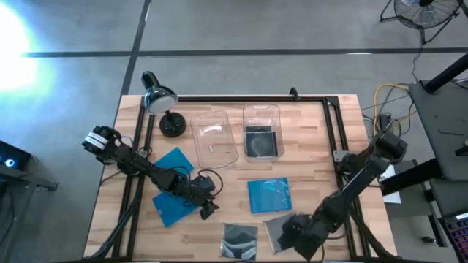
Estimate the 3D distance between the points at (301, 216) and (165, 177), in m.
0.502
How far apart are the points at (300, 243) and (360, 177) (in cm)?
30.2
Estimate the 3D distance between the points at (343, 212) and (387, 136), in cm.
25.3
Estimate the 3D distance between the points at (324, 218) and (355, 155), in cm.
31.0
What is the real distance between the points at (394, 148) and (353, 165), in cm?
24.0
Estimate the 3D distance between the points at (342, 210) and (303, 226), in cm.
17.6
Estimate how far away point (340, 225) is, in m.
0.695
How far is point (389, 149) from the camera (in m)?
0.661
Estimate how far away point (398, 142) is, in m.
0.651
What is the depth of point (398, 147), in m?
0.648
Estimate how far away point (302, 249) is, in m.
0.758
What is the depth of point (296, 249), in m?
0.772
